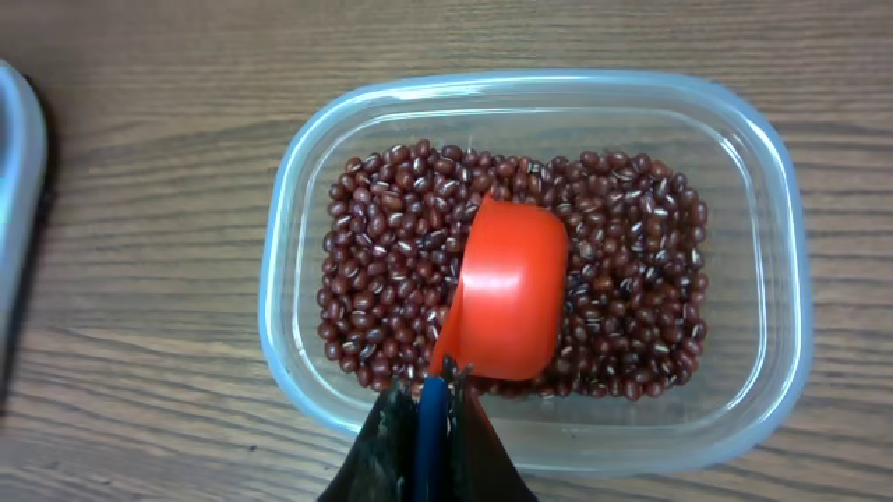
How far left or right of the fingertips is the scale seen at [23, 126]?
Maybe 23.0 cm to the left.
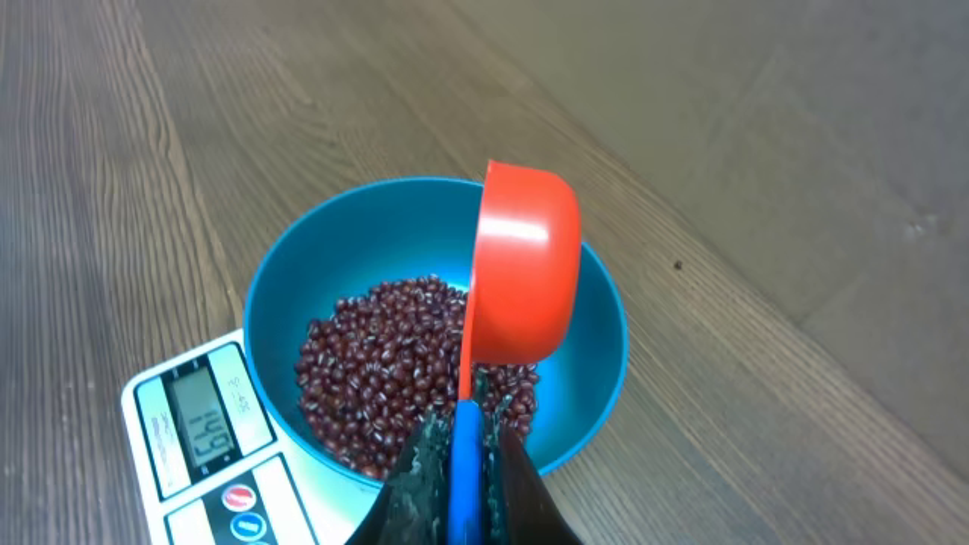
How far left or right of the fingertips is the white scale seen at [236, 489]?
Maybe 11.7 cm to the left.
